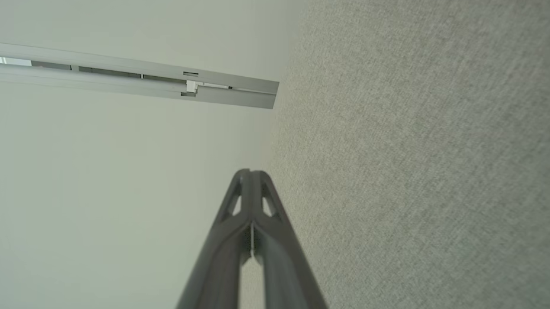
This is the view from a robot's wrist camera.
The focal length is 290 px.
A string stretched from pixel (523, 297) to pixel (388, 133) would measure 11.1 centimetres.
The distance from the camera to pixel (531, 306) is 12.2 centimetres.
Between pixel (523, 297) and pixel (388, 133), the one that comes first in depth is pixel (523, 297).
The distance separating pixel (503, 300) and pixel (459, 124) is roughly 8.3 centimetres.
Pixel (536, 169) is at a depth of 12.5 centimetres.
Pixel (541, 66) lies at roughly 12.7 centimetres from the camera.
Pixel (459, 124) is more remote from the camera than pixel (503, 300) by 2.8 centimetres.
